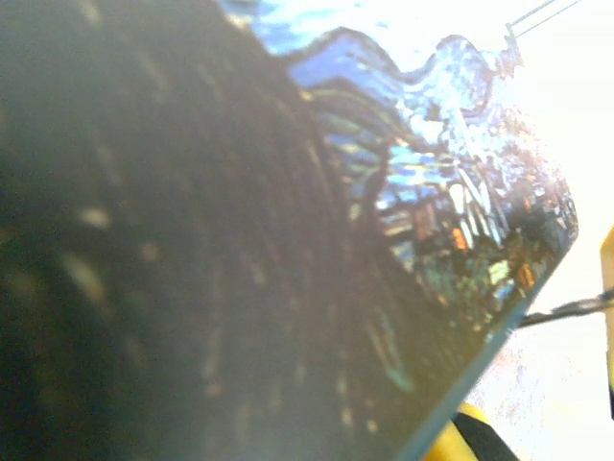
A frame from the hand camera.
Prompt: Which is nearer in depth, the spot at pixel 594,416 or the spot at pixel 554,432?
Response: the spot at pixel 554,432

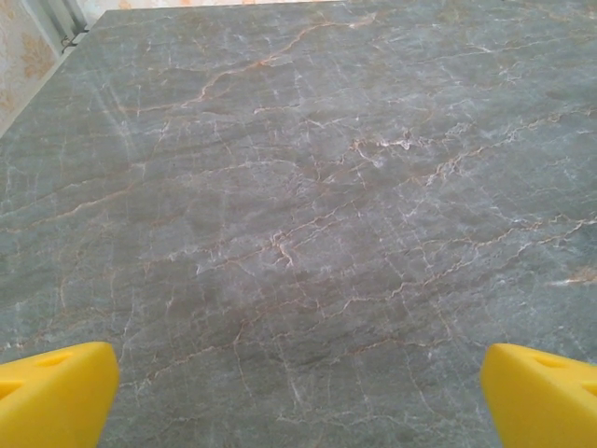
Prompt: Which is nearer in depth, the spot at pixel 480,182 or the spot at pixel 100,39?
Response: the spot at pixel 480,182

